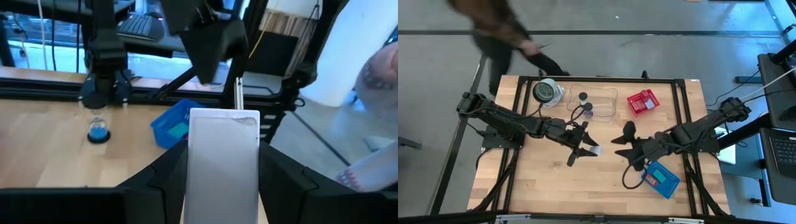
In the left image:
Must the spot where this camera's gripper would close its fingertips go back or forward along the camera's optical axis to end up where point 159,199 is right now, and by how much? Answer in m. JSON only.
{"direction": "back", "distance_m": 0.051}

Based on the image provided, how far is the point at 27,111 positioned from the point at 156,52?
53.0cm

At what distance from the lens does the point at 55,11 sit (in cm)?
74.8

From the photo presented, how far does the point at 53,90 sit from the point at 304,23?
3412mm

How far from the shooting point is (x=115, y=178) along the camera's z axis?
0.364 meters

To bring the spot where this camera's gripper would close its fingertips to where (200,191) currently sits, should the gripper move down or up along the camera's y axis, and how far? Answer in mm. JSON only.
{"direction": "down", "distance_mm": 18}

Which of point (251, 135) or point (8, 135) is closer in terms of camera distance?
point (251, 135)

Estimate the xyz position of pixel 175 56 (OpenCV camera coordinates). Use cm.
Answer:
(-11.5, -25.7, 89.5)

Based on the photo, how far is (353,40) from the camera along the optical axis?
2259 millimetres

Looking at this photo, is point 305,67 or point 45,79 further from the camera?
point 305,67

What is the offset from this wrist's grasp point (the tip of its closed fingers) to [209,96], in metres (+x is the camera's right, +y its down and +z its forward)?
(0.018, -0.076, 0.556)

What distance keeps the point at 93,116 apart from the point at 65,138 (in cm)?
8.8

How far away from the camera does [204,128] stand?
99 mm

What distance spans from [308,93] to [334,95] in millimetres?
323

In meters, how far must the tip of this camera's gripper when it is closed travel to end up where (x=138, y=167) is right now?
0.328

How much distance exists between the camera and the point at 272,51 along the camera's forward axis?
3.124m

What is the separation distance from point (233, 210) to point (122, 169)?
339 millimetres

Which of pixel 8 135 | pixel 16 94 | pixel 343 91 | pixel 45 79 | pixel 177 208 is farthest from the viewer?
pixel 343 91

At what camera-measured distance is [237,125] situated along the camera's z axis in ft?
0.323

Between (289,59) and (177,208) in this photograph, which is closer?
(177,208)

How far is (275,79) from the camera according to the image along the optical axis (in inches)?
130.42

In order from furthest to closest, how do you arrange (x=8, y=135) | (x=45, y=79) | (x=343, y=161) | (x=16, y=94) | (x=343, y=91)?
(x=343, y=91)
(x=343, y=161)
(x=45, y=79)
(x=16, y=94)
(x=8, y=135)

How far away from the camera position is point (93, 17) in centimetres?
44.1

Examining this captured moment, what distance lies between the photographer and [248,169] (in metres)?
0.096

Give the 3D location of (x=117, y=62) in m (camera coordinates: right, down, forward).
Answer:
(-0.202, -0.125, 0.487)

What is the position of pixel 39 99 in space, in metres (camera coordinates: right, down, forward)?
(-0.403, -0.036, 0.497)

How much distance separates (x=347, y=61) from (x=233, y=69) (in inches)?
98.39
